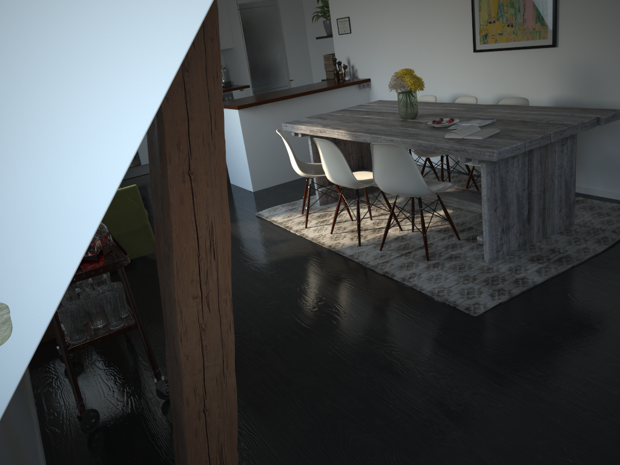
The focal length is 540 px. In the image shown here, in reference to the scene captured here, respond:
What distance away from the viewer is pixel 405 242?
3.84 m

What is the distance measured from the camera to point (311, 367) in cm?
257

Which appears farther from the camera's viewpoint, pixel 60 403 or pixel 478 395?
pixel 60 403

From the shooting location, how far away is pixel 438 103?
457cm

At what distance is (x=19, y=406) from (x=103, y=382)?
634 mm

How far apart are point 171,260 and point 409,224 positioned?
3065mm

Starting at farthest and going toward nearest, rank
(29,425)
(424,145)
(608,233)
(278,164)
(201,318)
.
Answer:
(278,164)
(608,233)
(424,145)
(29,425)
(201,318)

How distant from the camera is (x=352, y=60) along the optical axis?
249 inches

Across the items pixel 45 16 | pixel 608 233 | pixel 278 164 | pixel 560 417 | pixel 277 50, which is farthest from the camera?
pixel 277 50

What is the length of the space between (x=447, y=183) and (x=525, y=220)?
552mm

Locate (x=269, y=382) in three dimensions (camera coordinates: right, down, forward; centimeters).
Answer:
(-19, 70, 251)

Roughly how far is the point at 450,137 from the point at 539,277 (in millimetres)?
959

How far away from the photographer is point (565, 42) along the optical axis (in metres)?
4.03

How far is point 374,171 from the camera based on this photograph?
3.55 m

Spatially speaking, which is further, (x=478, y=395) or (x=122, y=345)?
(x=122, y=345)

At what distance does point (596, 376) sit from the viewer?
222 cm

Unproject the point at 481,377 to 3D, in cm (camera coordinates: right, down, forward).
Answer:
(74, 63, 232)

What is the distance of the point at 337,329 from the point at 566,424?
3.95 feet

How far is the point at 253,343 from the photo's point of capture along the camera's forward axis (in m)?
2.85

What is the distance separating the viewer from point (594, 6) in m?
3.77

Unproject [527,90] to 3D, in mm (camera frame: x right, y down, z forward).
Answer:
(1792, -1172, 4432)

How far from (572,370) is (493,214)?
46.1 inches
